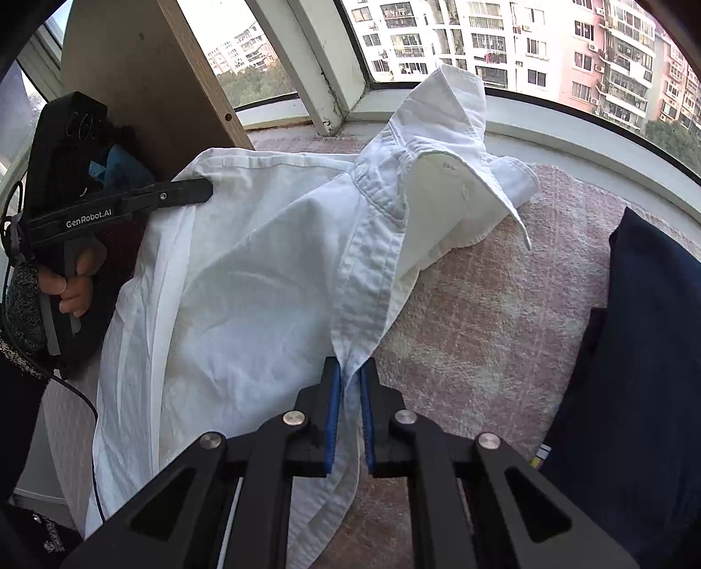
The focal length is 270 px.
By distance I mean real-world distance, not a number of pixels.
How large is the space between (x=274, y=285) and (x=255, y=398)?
61mm

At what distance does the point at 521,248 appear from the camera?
133mm

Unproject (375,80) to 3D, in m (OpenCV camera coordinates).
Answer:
(0.025, -0.204, 0.217)

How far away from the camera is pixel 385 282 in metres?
0.112

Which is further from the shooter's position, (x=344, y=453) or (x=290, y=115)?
(x=290, y=115)

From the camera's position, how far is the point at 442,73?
0.137m

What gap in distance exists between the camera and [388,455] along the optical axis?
0.065 metres

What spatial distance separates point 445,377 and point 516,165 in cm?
14.2

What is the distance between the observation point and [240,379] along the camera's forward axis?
0.434 ft

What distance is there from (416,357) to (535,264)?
0.084 meters

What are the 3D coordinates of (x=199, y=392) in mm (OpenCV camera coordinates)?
(-91, 64, 138)

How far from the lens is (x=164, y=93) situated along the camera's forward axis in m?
0.163

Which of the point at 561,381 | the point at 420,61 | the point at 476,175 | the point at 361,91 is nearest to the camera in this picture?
the point at 561,381

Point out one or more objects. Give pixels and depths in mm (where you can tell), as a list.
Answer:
- window sill [571, 126]
- shirt [242, 282]: 149 mm

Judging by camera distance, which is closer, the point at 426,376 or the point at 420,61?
the point at 426,376

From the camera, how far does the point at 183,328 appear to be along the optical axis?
15.3 centimetres

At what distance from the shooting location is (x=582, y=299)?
10.8cm

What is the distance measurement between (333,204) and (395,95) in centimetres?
16.4
